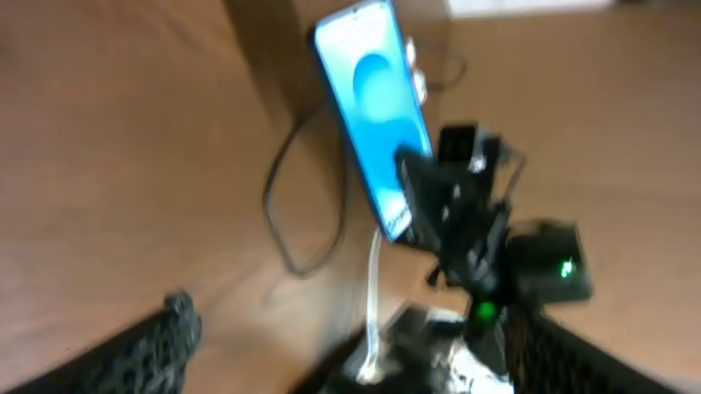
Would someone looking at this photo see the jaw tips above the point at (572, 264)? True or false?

False.

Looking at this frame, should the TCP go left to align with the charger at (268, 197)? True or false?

True

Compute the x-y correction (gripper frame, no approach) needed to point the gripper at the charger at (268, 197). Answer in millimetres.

In the gripper's own frame, pointing the fingers straight at the charger at (268, 197) calls for a shift of 85 mm left and 87 mm down.

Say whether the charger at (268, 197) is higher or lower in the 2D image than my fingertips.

The charger at (268, 197) is higher in the 2D image.

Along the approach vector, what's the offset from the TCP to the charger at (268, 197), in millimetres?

Measured along the approach axis, the fingertips are short of the charger at (268, 197) by 252 mm.

